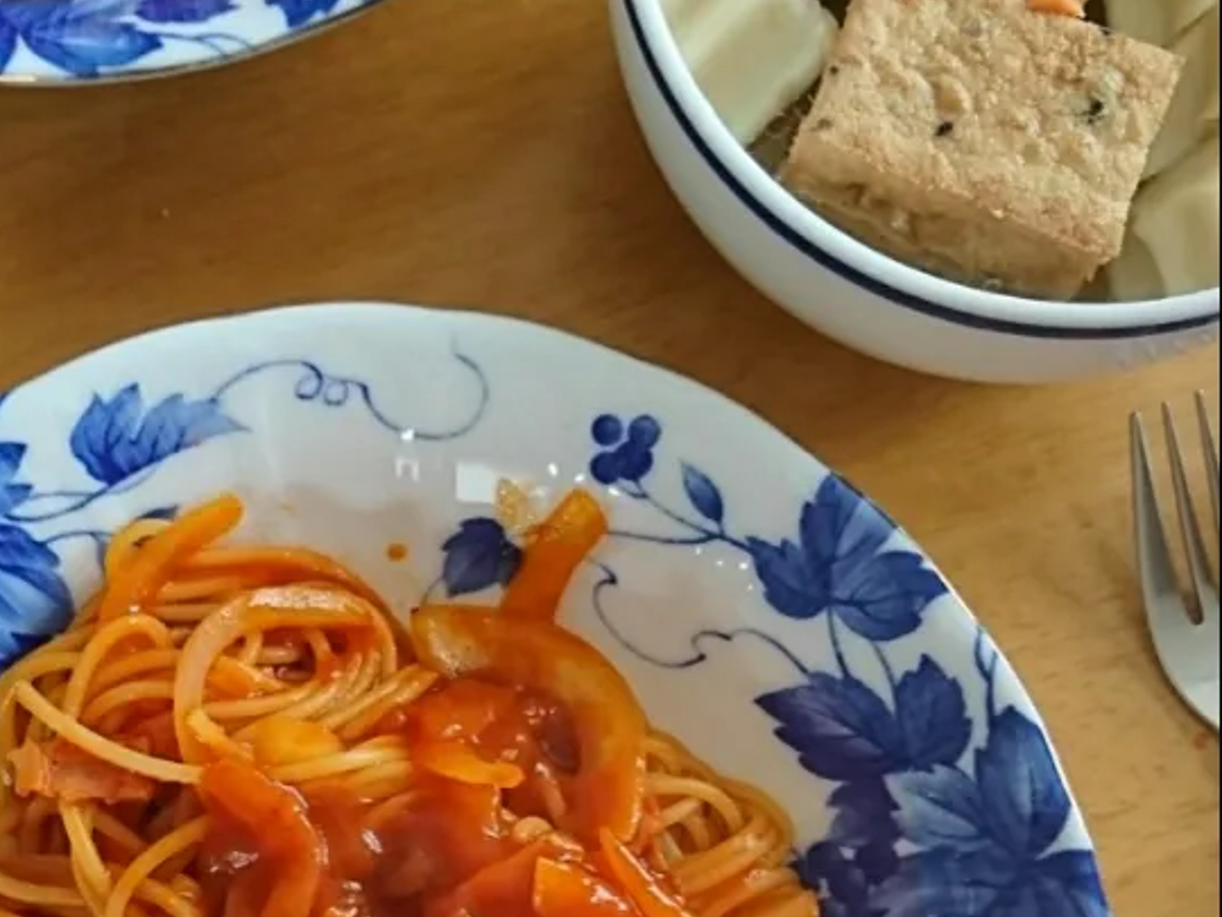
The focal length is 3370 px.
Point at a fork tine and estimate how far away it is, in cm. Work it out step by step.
Position in the image: (1150, 526)
Opposite edges: (1134, 415), (1152, 626)
Size in pixels = √((1152 - 1134)² + (626 - 415)²) = 212 px
Actual size ≈ 3.8 cm
Distance = focal length · actual size / size in pixels = 3370 · 3.8 / 212 = 60.4 cm
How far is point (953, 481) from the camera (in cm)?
61.4
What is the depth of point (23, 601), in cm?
57.8
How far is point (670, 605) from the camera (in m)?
0.58
